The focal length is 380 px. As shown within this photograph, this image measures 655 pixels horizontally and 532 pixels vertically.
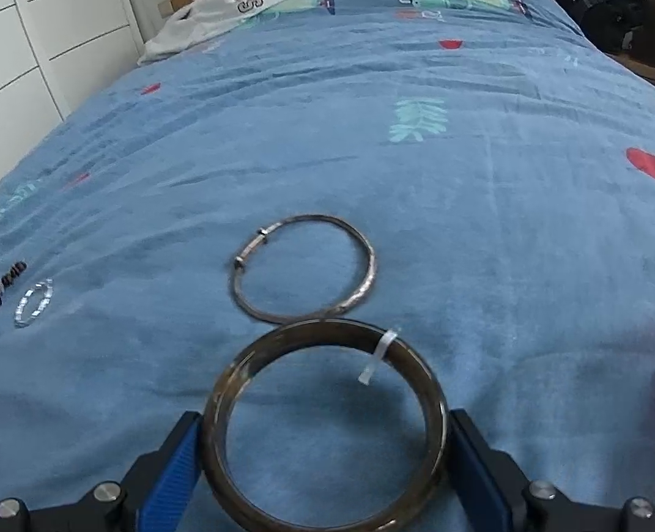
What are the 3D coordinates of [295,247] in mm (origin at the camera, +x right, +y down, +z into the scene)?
(-16, -9, 189)

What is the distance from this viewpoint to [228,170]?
260mm

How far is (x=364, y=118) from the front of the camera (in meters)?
0.295

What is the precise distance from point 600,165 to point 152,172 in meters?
0.355

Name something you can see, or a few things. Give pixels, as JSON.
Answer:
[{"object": "black bag", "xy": [597, 6]}, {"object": "dark bangle", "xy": [325, 436]}]

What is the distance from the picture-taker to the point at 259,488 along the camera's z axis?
0.104 meters

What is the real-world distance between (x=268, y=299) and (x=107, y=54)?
1.741m

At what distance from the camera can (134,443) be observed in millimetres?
123

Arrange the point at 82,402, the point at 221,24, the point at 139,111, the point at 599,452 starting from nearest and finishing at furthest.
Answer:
the point at 599,452 < the point at 82,402 < the point at 139,111 < the point at 221,24

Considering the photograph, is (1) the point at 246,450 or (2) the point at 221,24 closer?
(1) the point at 246,450

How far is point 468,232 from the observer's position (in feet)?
0.583

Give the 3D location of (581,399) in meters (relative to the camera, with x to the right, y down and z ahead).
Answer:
(0.091, 0.044, 0.105)

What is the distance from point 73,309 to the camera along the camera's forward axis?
0.187 metres

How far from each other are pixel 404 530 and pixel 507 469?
0.037 meters

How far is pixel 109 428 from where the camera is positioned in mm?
129

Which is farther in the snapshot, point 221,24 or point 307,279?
point 221,24

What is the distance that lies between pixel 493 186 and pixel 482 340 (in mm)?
113

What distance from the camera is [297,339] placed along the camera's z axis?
0.396 feet
